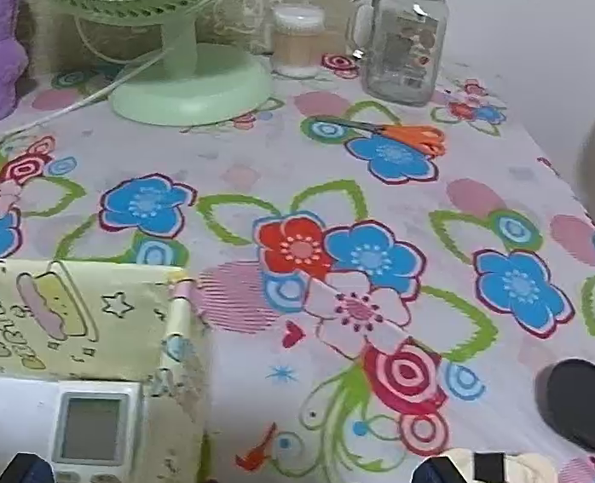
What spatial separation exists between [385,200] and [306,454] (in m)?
0.226

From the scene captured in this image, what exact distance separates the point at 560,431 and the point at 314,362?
0.159 m

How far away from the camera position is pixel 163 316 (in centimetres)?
22.5

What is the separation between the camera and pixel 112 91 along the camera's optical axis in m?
0.516

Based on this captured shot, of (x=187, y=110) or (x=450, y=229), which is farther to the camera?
(x=187, y=110)

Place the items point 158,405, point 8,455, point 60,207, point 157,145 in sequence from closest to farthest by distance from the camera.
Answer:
point 158,405 → point 8,455 → point 60,207 → point 157,145

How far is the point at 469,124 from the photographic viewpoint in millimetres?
534

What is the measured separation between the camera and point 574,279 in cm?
37.3

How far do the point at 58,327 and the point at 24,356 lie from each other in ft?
0.117

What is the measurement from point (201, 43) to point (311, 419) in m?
0.476

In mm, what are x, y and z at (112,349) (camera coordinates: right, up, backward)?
(-88, -51, -236)

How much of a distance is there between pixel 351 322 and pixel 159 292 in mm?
145

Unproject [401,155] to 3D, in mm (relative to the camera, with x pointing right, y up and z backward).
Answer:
(95, 80, -470)

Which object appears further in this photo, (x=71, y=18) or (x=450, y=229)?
(x=71, y=18)

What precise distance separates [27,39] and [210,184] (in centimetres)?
35.5

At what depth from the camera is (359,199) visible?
0.417m

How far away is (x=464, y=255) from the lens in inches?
14.92

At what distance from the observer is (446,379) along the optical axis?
0.297 m

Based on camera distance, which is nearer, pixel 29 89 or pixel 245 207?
pixel 245 207

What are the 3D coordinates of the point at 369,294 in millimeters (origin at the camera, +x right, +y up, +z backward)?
(48, -34, -343)

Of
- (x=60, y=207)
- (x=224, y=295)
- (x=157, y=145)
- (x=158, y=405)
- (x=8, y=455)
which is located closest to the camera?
(x=158, y=405)

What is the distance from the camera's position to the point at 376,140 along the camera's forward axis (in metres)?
0.487

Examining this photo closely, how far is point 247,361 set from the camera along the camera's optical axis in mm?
296
